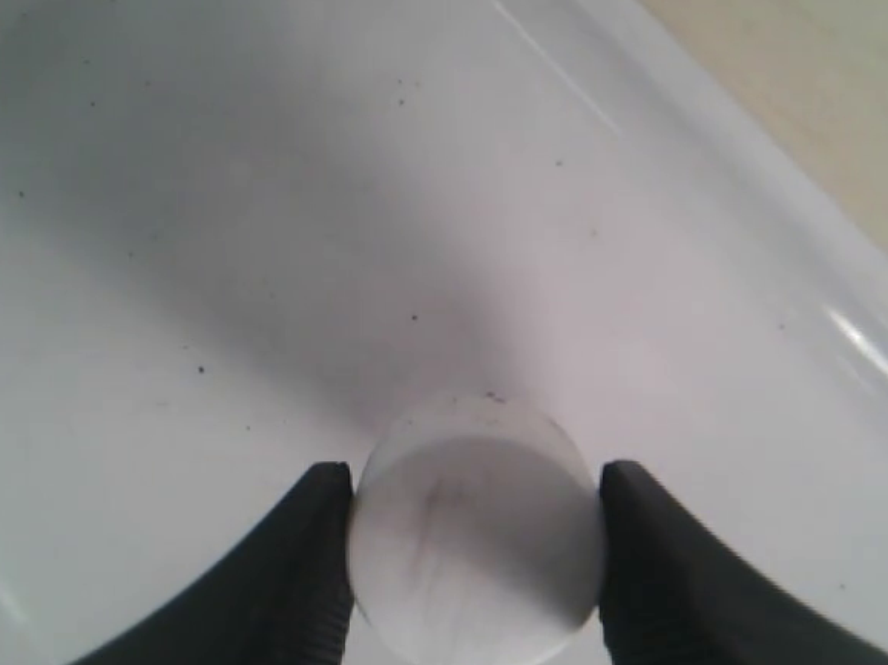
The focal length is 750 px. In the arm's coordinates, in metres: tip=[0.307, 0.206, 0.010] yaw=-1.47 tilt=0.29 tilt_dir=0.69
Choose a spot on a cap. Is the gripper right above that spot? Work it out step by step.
Cap: pixel (474, 560)
Going straight down, the gripper lands at: (478, 521)
Error right in the picture ≈ 0.002 m
Error up in the picture ≈ 0.005 m (measured in the arm's xy plane; from this camera angle, the point appears below the landing spot)
Picture right, in the arm's axes = (cos(yaw), sin(yaw)) = (cos(-1.47), sin(-1.47)) = (0.101, -0.995)
Picture up, in the arm's axes = (-sin(yaw), cos(yaw)) = (0.995, 0.101)
Move = error right × picture right + error up × picture up = 0.002 × (0.101, -0.995) + 0.005 × (0.995, 0.101) = (0.005, -0.001) m
Goal = tip + move = (0.307, 0.206) + (0.005, -0.001) = (0.312, 0.205) m
Distance to move = √(0.005² + (-0.001)²) = 0.005 m
Lined up (within 0.02 m)? 0.005 < 0.02, so yes
